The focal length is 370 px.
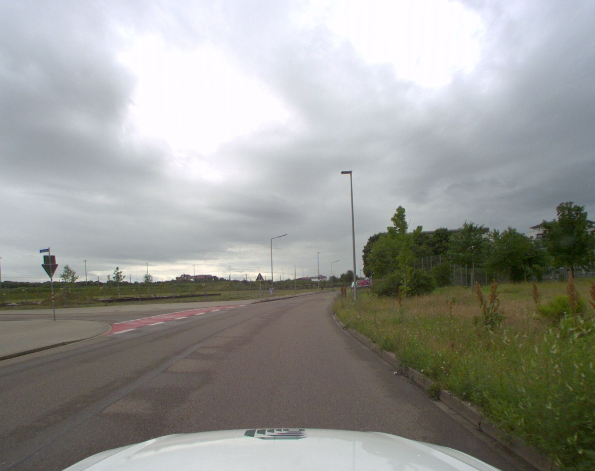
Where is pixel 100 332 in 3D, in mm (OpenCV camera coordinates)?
(-6843, 3301, 12007)

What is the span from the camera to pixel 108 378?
5.47 metres

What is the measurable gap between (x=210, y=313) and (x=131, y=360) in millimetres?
12935

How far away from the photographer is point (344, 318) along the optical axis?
1413 centimetres

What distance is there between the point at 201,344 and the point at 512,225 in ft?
197

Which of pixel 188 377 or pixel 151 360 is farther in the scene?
pixel 151 360

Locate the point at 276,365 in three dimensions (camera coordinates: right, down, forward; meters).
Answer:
(-0.39, 2.34, 6.50)

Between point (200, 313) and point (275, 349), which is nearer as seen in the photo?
point (275, 349)

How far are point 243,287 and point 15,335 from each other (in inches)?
1513

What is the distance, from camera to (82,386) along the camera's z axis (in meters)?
5.06

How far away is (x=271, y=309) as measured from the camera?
21593mm

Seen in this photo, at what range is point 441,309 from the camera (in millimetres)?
12041

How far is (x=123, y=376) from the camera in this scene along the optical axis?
5.64 meters

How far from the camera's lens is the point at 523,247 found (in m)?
59.1

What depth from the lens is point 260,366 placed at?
21.2 feet

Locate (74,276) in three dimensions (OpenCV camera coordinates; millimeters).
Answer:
(-37568, 6709, 59099)

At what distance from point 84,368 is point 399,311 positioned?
8.52 metres

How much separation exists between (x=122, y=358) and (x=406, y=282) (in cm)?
1676

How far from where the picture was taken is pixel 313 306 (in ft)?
81.0

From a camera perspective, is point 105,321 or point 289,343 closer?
point 289,343

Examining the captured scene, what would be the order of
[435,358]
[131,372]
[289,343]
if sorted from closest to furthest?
1. [435,358]
2. [131,372]
3. [289,343]

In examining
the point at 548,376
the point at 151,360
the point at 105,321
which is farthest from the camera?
the point at 105,321

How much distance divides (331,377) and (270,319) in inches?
392
